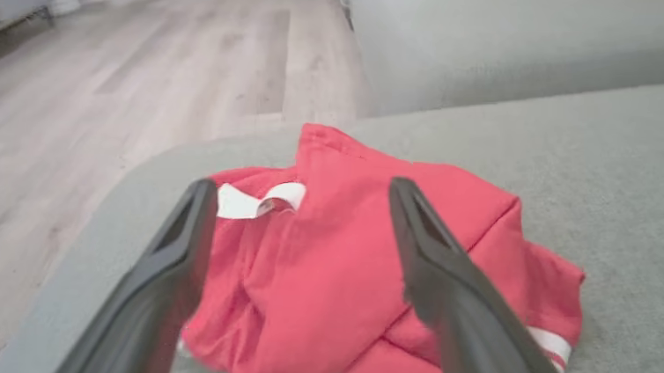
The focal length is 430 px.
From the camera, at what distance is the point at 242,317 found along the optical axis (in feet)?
0.709

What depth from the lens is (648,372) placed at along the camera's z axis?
0.200 m

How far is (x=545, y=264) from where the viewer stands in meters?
0.220

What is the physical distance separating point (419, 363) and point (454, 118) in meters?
0.272

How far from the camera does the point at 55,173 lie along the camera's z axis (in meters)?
1.083

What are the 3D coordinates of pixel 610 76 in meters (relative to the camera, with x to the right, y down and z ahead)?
(0.381, -0.150, 0.598)

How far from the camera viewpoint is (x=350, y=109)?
1230 millimetres

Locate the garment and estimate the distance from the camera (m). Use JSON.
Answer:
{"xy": [335, 271], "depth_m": 0.208}

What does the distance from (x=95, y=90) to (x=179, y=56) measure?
0.373 meters

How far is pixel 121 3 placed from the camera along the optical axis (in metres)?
2.728

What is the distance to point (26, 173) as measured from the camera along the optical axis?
3.589ft

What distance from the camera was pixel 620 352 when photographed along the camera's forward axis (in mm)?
208

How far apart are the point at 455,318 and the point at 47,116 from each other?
1.658 meters

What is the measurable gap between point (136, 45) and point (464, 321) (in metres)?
2.193

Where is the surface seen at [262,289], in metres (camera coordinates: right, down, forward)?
(-0.034, 0.051, 0.212)

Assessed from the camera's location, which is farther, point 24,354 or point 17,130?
point 17,130

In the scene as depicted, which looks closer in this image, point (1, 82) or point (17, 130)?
point (17, 130)

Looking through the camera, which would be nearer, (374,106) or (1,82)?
(374,106)
